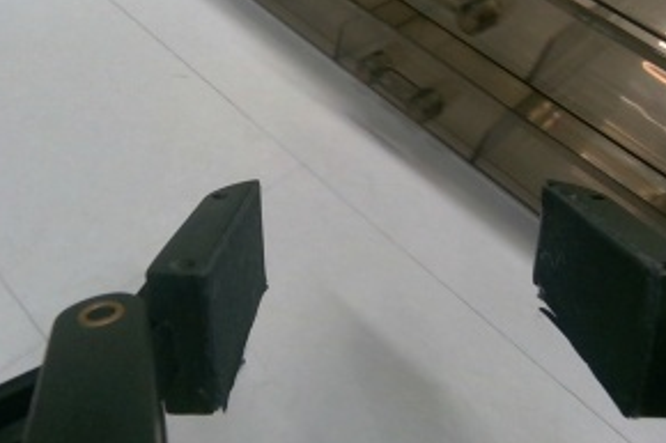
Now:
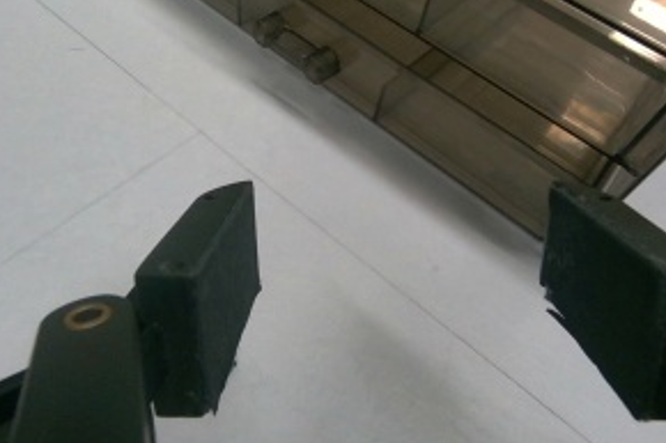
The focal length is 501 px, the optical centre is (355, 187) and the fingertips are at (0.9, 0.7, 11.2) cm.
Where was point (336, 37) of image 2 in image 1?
[441, 80]
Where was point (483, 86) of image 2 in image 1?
[591, 135]
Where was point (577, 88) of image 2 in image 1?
out of view
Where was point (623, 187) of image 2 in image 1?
out of view
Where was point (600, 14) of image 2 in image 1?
out of view
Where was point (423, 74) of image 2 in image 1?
[528, 120]
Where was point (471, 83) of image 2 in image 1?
[579, 132]
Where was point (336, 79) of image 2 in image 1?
[437, 120]
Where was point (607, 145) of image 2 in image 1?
out of view
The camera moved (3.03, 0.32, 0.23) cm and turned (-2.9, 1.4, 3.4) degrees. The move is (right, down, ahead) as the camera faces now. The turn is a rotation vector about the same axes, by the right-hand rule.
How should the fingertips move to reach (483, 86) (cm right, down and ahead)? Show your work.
In image 1: (591, 135)
Lens distortion: small
Corrected for the turn = (591, 135) rotated by (2.9, -1.4, -3.4) degrees = (574, 96)
Shift in x = 574 - 483 = 91 px
Pixels from centre = 574 - 355 = 219 px
Depth = (focal length * move right - pixels from centre * move ahead) / shift = (501 * 3.03 - 219 * 0.23) / 91 = (1518.03 - 50.37) / 91 = 1467.66 / 91 = 16.1 cm
Right of the camera = (x - centre x) * depth / focal length = (483 - 355) * 16.1 / 501 = 4.1 cm
Down from the camera = (y - centre y) * depth / focal length = (86 - 187) * 16.1 / 501 = -3.2 cm
From the fingertips = (right, down, depth) - fingertips = (4.1, -3.2, 16.1) - (0.9, 0.7, 11.2) = (3.2, -3.9, 4.9) cm
Between the fingers? no
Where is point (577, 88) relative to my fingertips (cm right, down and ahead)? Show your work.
In image 1: out of view, so can't triangulate
Estimated depth ~ 13.9 cm
Right of the camera = (x - centre x) * depth / focal length = (577 - 355) * 13.9 / 501 = 6.2 cm
Down from the camera = (y - centre y) * depth / focal length = (88 - 187) * 13.9 / 501 = -2.7 cm
From the fingertips = (right, down, depth) - fingertips = (6.2, -2.7, 13.9) - (0.9, 0.7, 11.2) = (5.3, -3.4, 2.7) cm
Between the fingers? no
